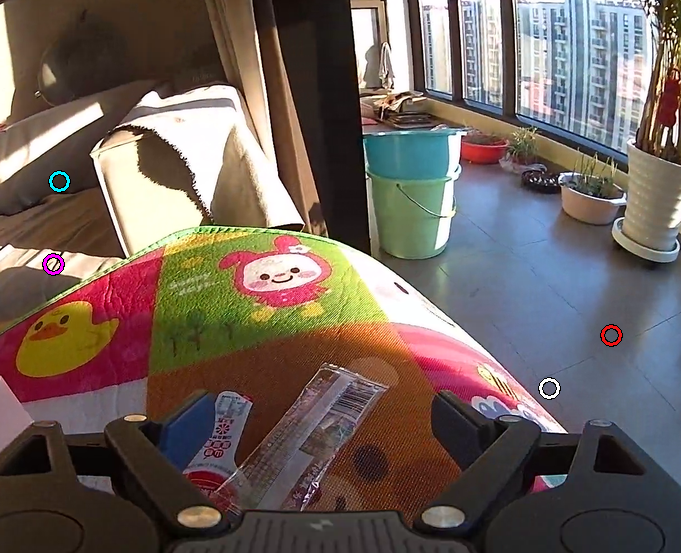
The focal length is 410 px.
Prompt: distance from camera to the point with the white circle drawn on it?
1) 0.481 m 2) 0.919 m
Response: 2

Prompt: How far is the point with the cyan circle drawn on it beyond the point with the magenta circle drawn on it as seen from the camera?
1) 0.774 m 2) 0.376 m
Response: 2

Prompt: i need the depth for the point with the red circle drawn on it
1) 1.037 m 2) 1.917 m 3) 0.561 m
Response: 1

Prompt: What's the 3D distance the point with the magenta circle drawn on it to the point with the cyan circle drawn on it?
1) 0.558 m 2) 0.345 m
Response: 1

